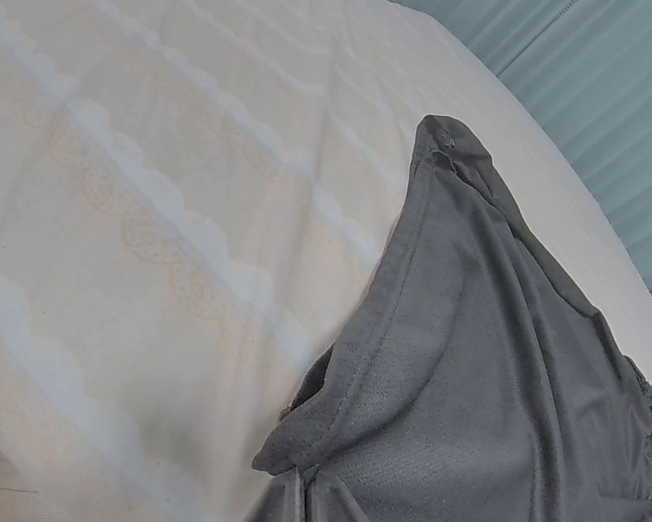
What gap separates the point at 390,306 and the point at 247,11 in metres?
0.30

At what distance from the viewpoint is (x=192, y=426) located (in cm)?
9.6

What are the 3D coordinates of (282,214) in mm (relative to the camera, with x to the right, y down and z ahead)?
(-21, -23, 161)

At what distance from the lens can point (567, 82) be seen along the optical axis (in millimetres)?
1155

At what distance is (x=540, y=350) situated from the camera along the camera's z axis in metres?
0.20

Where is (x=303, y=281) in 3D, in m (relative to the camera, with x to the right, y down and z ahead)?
(-0.010, 0.009, 0.148)

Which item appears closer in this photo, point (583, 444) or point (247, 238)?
point (247, 238)

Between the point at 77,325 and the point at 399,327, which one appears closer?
the point at 77,325

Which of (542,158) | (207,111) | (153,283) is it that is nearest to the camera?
(153,283)

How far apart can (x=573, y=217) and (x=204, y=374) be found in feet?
2.33

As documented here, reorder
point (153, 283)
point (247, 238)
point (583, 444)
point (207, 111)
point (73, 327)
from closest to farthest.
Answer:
1. point (73, 327)
2. point (153, 283)
3. point (247, 238)
4. point (207, 111)
5. point (583, 444)

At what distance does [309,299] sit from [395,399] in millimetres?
56

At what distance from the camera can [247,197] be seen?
0.15 metres

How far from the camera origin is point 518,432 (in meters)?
0.16

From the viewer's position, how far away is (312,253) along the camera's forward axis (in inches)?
6.24

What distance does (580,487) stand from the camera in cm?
17.1

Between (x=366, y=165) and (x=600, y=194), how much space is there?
1627 millimetres

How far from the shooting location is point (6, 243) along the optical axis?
9.0 cm

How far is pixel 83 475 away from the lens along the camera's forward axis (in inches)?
2.99

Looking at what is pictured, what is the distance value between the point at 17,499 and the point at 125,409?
0.173 feet

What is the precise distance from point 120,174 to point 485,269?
22.8 centimetres

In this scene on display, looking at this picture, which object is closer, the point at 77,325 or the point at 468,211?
the point at 77,325

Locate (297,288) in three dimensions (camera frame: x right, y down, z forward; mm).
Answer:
(-12, 12, 144)
